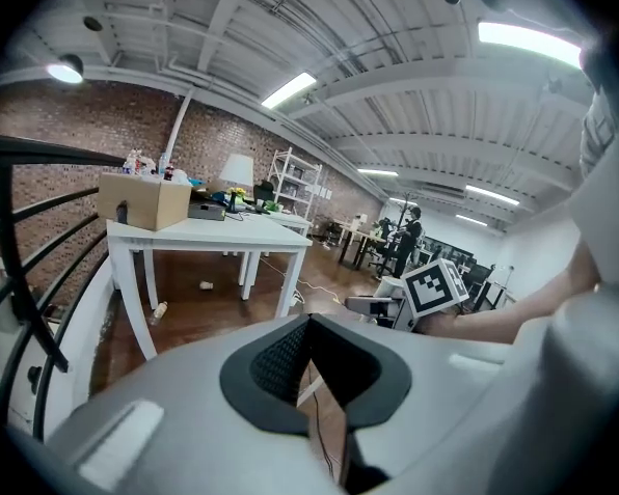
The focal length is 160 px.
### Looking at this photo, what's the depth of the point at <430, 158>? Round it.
roughly 10 feet

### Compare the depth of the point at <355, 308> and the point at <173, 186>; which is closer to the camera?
the point at <355, 308>

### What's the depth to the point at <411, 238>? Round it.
roughly 10 feet

